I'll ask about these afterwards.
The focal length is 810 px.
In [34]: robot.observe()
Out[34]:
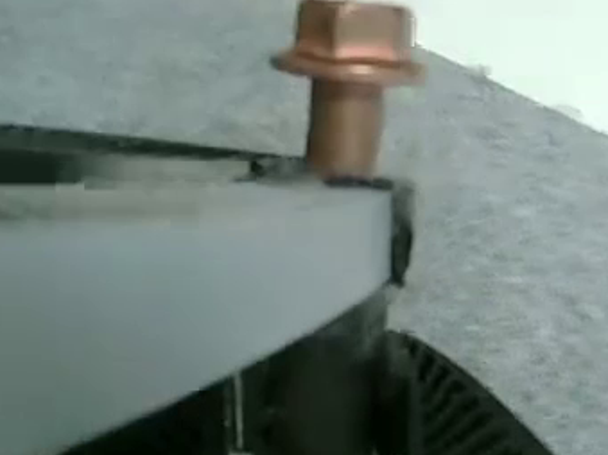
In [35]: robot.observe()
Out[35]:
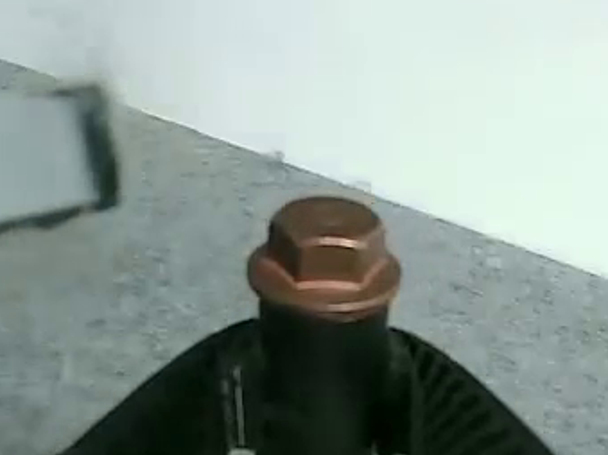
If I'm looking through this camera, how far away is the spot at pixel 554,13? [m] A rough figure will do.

0.42 metres

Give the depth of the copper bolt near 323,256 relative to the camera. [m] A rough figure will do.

0.10 metres

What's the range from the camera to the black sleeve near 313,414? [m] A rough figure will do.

0.11 metres

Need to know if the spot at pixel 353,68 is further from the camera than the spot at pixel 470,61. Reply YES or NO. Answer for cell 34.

NO

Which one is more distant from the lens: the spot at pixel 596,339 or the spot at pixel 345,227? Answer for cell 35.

the spot at pixel 596,339

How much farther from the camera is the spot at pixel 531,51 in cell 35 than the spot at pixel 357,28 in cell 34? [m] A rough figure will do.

0.33 metres

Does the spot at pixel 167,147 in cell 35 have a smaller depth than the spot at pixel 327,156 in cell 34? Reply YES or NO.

NO

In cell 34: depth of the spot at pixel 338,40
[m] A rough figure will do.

0.10 metres

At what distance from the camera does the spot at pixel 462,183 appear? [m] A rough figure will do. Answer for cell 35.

0.48 metres

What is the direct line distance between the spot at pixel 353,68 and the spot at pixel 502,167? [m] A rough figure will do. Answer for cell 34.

0.36 metres

